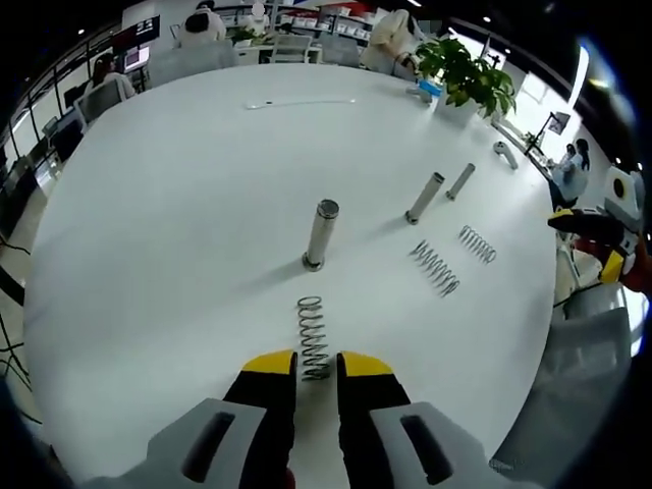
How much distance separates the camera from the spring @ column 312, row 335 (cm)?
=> Roughly 13.0 cm from the viewpoint.
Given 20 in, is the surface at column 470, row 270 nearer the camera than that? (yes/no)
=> yes
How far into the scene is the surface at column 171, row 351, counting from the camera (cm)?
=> 10.6 cm.
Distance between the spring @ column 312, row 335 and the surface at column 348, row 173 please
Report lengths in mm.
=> It's about 175 mm.
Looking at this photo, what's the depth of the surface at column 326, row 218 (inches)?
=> 4.3 in, roughly.
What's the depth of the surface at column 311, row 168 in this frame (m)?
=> 0.221 m, roughly.
